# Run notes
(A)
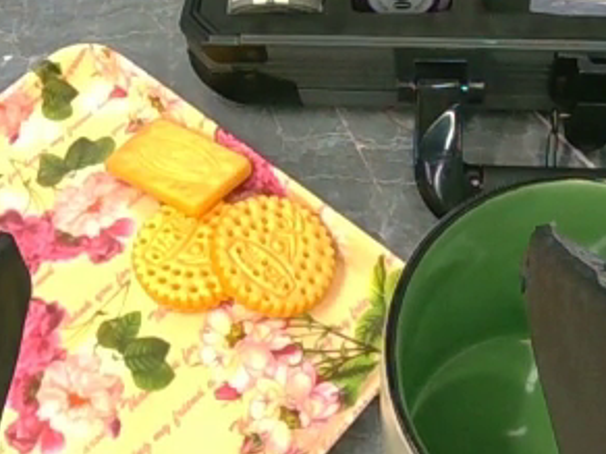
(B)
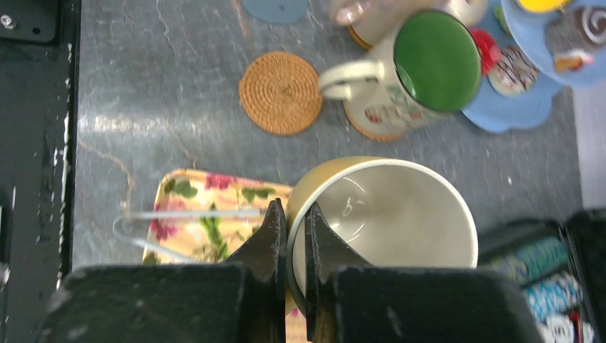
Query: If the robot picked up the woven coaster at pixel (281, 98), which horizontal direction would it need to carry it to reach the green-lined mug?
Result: right
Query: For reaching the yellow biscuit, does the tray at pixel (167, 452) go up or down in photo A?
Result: up
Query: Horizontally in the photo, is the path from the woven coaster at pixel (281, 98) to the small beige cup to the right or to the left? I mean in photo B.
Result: right
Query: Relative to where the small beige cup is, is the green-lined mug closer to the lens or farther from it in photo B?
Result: farther
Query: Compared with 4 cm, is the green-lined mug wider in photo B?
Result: yep
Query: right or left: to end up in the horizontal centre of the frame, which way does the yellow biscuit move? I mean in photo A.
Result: right
